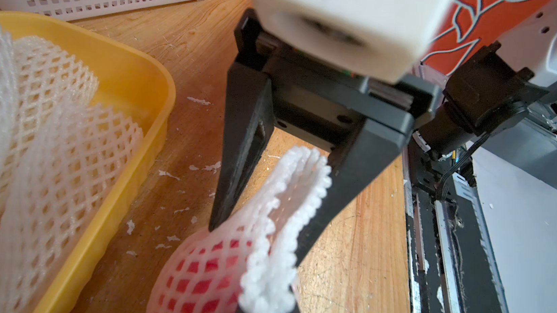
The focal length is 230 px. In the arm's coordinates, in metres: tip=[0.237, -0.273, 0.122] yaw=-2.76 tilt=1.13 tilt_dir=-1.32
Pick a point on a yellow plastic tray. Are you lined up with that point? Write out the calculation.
Yellow plastic tray: pixel (137, 83)
Going straight down, the gripper lands at: (268, 285)
Offset right in the picture ≈ -0.115 m
Offset up in the picture ≈ 0.169 m
Picture right, in the arm's axes = (cos(yaw), sin(yaw)) = (cos(-2.76), sin(-2.76)) = (-0.928, -0.372)
Picture up, in the arm's axes = (-sin(yaw), cos(yaw)) = (0.372, -0.928)
Move = offset right × picture right + offset up × picture up = -0.115 × (-0.928, -0.372) + 0.169 × (0.372, -0.928) = (0.170, -0.114) m
Target = tip + move = (0.237, -0.273) + (0.170, -0.114) = (0.407, -0.387) m
Distance to move = √(0.170² + (-0.114)²) = 0.205 m
Lined up (within 0.02 m)? 0.205 ≥ 0.02, so no
